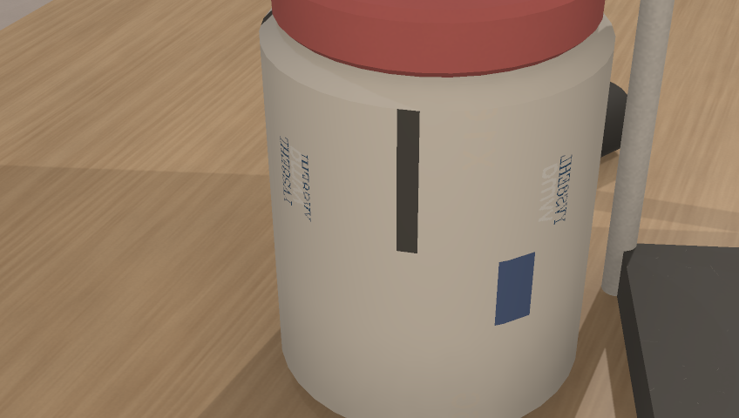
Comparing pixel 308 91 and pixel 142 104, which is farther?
pixel 142 104

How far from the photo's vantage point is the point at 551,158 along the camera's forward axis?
236mm

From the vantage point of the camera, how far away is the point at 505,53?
0.22 meters

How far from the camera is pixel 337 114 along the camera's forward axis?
229 millimetres

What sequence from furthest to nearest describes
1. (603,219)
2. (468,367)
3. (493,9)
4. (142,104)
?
(142,104) > (603,219) > (468,367) > (493,9)

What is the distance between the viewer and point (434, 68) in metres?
0.22

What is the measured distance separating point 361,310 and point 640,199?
101 mm

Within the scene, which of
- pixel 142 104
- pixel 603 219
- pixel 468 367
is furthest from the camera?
pixel 142 104

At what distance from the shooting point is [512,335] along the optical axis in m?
0.26

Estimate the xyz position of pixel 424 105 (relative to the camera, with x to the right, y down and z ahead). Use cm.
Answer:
(1.1, -2.1, 22.2)

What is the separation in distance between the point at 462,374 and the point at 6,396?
12.7 centimetres

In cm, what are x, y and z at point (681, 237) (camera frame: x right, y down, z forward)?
(10.2, 0.9, 35.5)

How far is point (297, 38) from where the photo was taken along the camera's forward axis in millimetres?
234

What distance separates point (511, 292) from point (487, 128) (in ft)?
0.15

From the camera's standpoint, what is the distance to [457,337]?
0.26 metres

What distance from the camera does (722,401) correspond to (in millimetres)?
266

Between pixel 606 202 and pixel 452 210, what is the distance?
5.96 inches

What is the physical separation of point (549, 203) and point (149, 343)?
132 millimetres

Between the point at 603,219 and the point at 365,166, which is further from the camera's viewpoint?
the point at 603,219

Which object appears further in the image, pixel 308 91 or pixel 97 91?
pixel 97 91

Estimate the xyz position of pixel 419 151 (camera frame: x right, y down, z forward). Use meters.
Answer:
(0.011, -0.012, 0.227)

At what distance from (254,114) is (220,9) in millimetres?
108

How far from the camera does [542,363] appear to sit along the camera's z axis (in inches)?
10.73
